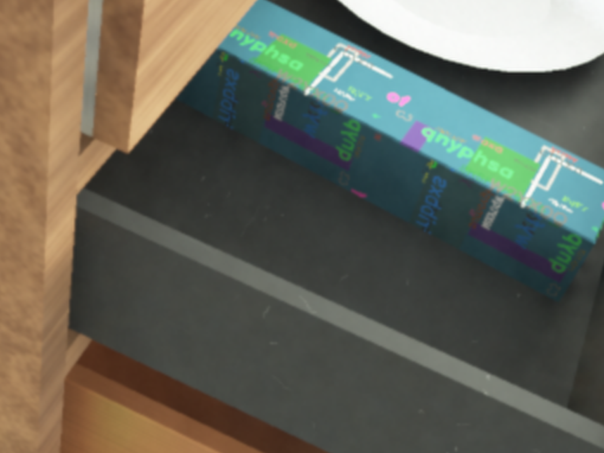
Between the box near (407, 146) and the point at (260, 443), how far is it?
15.9 cm.
Out of the point at (322, 125) and the point at (495, 87), which one is the farther away?
The point at (495, 87).
Guess how far the box near (407, 146) is from the lens.
42.7 cm.
the depth at the point at (488, 149)?
43.4 cm.
What is the Euclidean distance between the point at (322, 125) and the point at (331, 199)?
3.4 cm.
